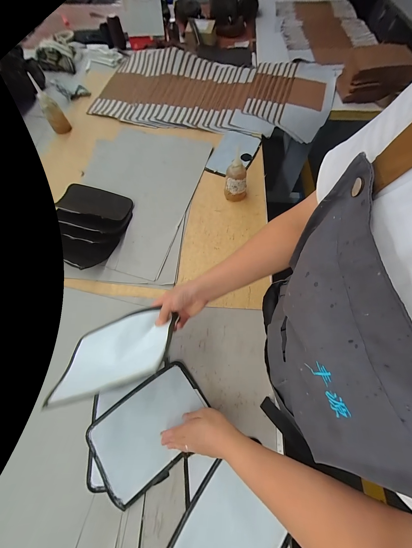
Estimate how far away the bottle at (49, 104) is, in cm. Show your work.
Endpoints: (28, 72), (66, 133)
Physical size ≈ 24.7 cm
Apparent size = √((66 - 28)² + (133 - 72)²) = 72 px
Focal length ≈ 210 px
Depth = focal length × physical size / apparent size = 210 × 24.7 / 72 = 72.0 cm
